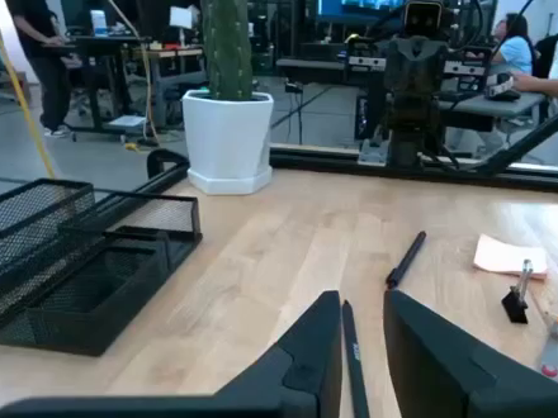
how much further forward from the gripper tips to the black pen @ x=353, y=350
17.3 centimetres

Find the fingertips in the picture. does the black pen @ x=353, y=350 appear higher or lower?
lower

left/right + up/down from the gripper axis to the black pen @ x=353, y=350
1.4 centimetres to the right and 14.0 centimetres down

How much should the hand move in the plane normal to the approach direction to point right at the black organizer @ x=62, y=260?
23.7 centimetres to the left and 8.9 centimetres down

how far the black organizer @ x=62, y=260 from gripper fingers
34.1 centimetres

